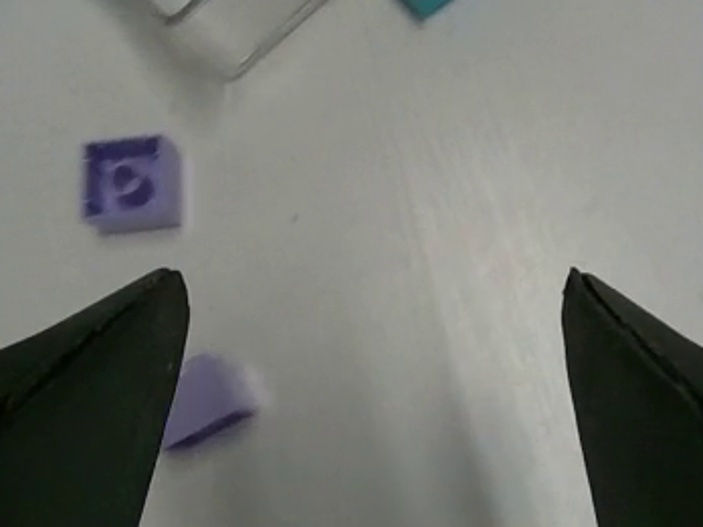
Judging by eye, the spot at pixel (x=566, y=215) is 0.302 m from the camera.
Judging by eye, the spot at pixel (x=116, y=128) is 0.331 m from the camera.
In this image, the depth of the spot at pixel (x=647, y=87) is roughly 0.307 m.
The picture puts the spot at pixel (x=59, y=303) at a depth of 0.319 m.
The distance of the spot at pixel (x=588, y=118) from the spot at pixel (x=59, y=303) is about 0.222 m.
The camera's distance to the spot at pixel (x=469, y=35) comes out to 0.321 m.
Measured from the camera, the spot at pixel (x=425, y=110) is 0.317 m away.
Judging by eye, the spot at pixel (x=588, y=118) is 0.308 m from the camera.
